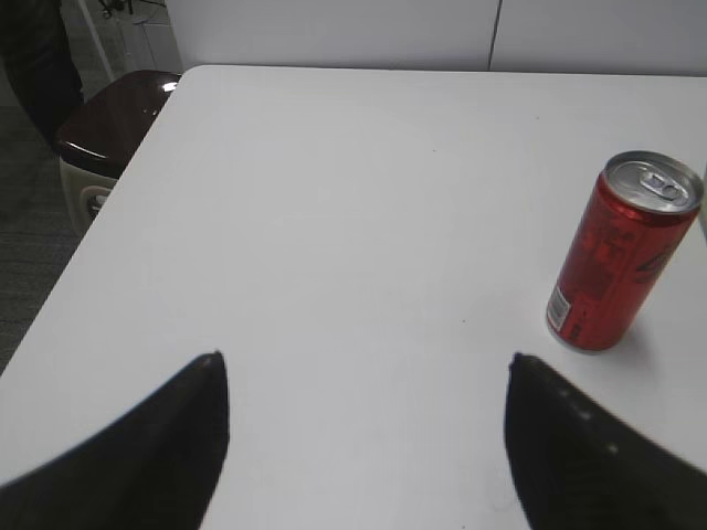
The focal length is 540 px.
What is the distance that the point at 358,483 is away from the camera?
0.335 metres

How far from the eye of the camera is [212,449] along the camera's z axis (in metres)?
0.109

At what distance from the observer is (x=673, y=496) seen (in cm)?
6.8

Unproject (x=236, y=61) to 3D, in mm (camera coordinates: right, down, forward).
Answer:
(-145, -232, 681)

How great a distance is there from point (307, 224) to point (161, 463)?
1.339 ft

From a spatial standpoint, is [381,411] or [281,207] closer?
[381,411]

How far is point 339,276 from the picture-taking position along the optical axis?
449 millimetres

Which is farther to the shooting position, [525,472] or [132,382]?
[132,382]

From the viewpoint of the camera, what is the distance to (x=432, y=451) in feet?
1.145

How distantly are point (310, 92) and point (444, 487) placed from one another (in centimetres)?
46.0

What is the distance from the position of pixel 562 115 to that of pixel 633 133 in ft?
0.242

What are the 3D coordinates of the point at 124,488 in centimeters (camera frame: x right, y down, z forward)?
(-3.0, 3.2, 7.2)

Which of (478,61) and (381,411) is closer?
(381,411)

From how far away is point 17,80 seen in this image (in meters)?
1.216

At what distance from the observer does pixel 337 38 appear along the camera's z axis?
657 mm

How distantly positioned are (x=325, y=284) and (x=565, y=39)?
441 millimetres

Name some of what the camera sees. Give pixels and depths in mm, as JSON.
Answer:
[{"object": "dark chair", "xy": [105, 116], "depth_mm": 839}]

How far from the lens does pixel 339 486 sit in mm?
334
